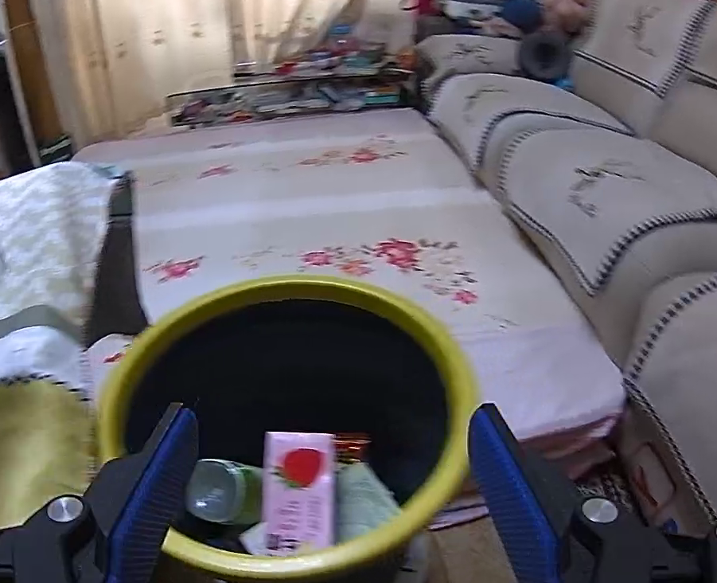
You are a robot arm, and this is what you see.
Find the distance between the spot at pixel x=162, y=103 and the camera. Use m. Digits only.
2.51

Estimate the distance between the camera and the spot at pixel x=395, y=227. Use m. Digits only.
1.39

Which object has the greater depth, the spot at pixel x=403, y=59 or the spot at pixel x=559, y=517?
spot at pixel x=403, y=59

